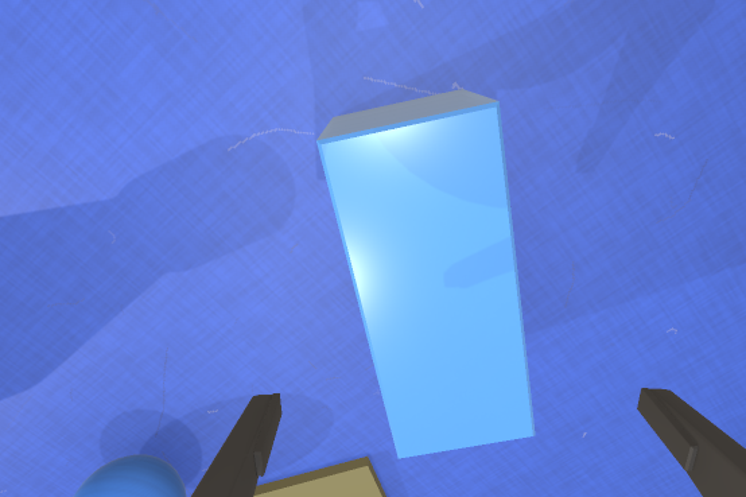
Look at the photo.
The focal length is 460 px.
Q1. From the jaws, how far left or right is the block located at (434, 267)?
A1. 0.4 cm to the left.

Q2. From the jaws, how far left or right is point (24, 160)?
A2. 13.4 cm to the left.

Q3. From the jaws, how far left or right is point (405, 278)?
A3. 1.1 cm to the left.

